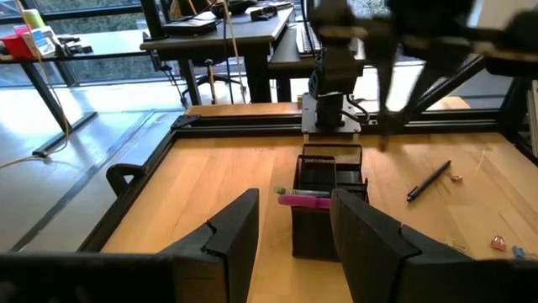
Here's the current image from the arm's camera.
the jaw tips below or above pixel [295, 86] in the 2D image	below
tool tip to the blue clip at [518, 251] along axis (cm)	19
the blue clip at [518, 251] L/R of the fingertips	right
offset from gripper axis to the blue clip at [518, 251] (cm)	31 to the right, 18 down
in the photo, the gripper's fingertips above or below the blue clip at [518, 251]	above
